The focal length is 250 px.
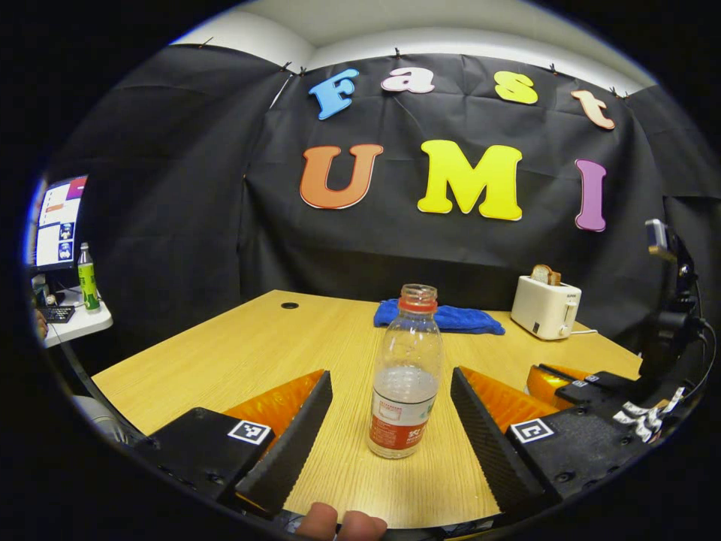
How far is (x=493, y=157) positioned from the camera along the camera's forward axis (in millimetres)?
620

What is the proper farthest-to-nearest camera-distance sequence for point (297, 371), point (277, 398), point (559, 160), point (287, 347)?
point (559, 160) > point (287, 347) > point (297, 371) > point (277, 398)

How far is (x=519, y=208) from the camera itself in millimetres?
625

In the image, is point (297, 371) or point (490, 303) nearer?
point (297, 371)

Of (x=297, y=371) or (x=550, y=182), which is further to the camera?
(x=550, y=182)

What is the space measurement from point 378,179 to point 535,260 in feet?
1.959

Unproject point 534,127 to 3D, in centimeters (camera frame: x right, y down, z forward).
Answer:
(61.9, -63.1, 56.7)

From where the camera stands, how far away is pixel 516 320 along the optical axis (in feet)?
1.933

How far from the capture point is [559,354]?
0.369 metres

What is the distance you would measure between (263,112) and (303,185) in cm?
55.0

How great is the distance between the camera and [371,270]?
774 mm

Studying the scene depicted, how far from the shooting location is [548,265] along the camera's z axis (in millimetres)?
618

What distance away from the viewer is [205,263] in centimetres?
75.2

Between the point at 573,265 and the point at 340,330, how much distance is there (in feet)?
2.638

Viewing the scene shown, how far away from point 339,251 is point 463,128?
64.7cm

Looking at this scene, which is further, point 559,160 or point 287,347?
point 559,160

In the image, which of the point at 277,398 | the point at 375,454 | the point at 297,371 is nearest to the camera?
the point at 277,398

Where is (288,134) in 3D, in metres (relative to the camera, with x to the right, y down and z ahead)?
(-0.313, -0.619, 0.798)

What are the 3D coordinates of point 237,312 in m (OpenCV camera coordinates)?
(-0.326, 0.122, 0.565)

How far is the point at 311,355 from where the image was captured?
417 mm

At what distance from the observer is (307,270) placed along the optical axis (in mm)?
823

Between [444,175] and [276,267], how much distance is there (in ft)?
2.292

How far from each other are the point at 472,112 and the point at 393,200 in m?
0.503
